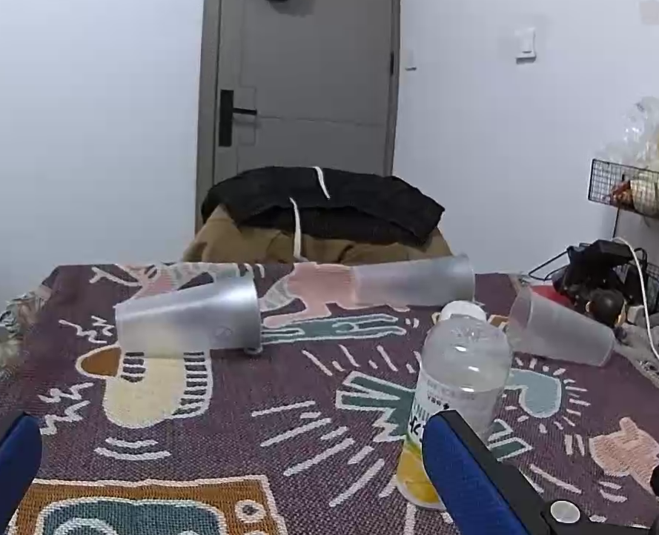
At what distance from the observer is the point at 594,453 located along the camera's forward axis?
1.181ft

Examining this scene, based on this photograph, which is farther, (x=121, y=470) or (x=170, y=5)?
(x=170, y=5)

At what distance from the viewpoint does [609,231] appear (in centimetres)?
100.6

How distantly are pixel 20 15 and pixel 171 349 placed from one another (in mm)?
1720

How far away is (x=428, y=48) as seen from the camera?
1.704m

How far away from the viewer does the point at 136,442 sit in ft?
1.038

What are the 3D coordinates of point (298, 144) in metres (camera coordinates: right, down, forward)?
(-0.120, -0.520, 1.895)

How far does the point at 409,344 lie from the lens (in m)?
0.563

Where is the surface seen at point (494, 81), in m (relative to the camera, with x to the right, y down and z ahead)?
(0.577, -0.608, 1.376)

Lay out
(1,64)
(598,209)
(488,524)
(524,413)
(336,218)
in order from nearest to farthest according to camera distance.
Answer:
(488,524) → (524,413) → (336,218) → (598,209) → (1,64)

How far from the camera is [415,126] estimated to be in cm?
186.5

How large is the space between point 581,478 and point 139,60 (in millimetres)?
1844

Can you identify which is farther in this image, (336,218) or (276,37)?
(276,37)

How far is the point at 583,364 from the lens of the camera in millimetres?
550

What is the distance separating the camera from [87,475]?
270 millimetres

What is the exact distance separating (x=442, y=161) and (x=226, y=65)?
0.929 meters

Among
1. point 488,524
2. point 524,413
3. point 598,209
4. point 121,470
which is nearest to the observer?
point 488,524

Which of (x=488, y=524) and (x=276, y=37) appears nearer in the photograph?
(x=488, y=524)

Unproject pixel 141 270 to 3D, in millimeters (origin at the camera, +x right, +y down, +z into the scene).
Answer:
(-265, 3, 609)

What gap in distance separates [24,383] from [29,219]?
1.592 m

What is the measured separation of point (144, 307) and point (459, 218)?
1.377 meters

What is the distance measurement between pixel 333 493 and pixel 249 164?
1.679 m

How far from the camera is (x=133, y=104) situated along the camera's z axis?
1.596m
